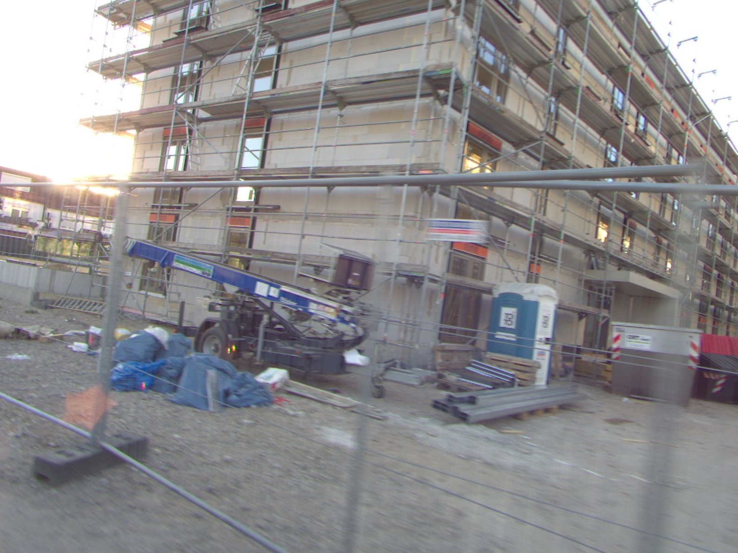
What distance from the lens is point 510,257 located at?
12.9m

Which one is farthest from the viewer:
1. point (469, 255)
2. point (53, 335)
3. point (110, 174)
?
point (110, 174)

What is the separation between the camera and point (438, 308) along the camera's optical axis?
9.35 m

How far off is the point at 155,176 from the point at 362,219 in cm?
709

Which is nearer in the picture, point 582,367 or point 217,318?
point 217,318

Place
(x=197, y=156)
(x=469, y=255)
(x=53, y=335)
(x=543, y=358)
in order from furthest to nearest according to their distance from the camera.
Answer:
1. (x=197, y=156)
2. (x=469, y=255)
3. (x=543, y=358)
4. (x=53, y=335)

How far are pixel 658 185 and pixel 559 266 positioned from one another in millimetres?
14480

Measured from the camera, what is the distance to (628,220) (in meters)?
17.0

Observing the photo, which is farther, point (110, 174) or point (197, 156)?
point (110, 174)

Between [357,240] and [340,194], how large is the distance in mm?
1315

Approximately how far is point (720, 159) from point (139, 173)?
1841 centimetres

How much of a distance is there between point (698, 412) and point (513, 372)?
4609mm

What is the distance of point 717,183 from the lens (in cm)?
133

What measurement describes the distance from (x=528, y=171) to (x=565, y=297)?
1501 centimetres

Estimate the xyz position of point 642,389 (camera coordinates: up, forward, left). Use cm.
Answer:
(-262, 1053, -657)

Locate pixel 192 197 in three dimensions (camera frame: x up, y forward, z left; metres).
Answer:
(2.44, 15.01, 5.64)

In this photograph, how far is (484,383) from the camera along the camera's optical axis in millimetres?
8472

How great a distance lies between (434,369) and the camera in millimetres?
9277

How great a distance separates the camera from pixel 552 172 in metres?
1.53

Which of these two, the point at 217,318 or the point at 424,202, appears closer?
the point at 217,318

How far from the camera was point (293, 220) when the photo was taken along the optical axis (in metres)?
12.5

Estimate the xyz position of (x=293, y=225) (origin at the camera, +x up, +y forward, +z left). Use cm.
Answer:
(134, 1251, 204)

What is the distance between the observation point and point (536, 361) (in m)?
9.64
